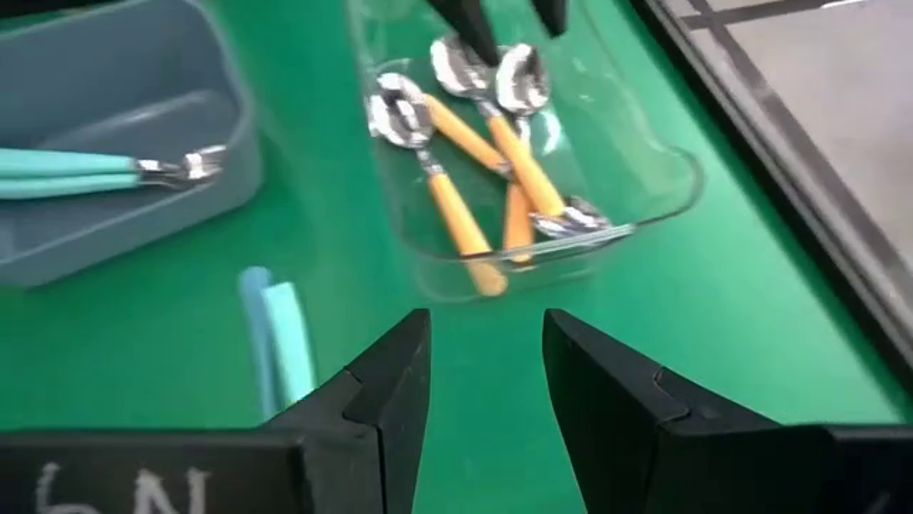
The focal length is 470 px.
Prompt: With 0.45 m more along my pointing direction, would I still be short of the metal spoon @ (397, 107)?
[A] Yes
[B] No
Response: [B] No

Prompt: The metal spoon @ (397, 107) right of the gripper?
[A] Yes
[B] No
Response: [B] No

Prompt: How much do the fingers need to go left or right to get in line with the teal handle @ (23, 163)?
[A] right by 0.302 m
[B] left by 0.302 m
Response: [B] left by 0.302 m

Prompt: Quick check: fingertips to the teal handle @ (23, 163), along the approach axis, how far?
[A] 0.217 m
[B] 0.430 m
Response: [A] 0.217 m

